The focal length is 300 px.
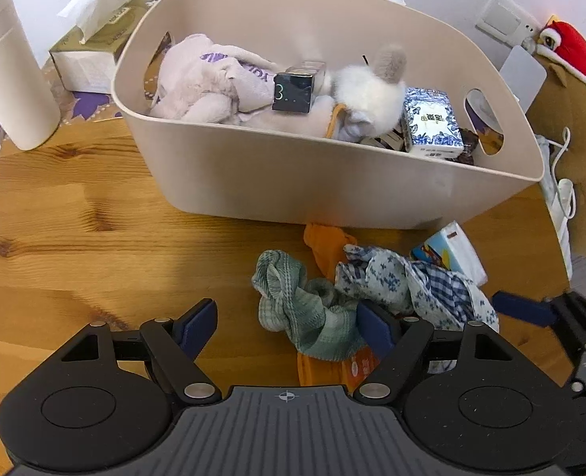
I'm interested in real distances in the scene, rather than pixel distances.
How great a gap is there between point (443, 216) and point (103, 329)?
0.744ft

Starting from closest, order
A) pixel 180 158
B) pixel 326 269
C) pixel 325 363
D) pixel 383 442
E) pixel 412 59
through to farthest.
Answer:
pixel 383 442, pixel 180 158, pixel 325 363, pixel 326 269, pixel 412 59

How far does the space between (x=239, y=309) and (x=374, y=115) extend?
16.9cm

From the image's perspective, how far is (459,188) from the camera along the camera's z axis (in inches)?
6.32

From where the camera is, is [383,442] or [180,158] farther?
[180,158]

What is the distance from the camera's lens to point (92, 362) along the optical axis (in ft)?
0.20

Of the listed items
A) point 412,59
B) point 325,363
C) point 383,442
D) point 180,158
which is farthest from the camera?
point 412,59

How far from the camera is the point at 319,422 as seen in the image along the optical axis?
5.1cm

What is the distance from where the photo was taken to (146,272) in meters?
0.20

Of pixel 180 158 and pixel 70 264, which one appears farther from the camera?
pixel 70 264

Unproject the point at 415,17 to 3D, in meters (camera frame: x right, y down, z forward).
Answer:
(0.128, -0.225, 0.223)

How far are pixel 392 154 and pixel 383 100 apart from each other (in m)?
0.09

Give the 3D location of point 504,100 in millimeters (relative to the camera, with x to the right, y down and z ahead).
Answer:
(198, -127, 203)

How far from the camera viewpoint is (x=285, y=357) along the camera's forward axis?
0.20 metres

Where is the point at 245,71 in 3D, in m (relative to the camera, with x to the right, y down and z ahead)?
(-0.029, -0.104, 0.163)

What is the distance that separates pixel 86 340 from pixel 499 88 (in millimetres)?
345

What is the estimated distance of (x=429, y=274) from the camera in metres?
0.16

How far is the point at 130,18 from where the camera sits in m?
0.21

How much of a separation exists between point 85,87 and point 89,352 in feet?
1.02

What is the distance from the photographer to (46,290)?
17.8cm

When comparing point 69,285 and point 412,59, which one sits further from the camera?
point 412,59

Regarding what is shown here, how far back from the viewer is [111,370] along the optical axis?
0.197 ft
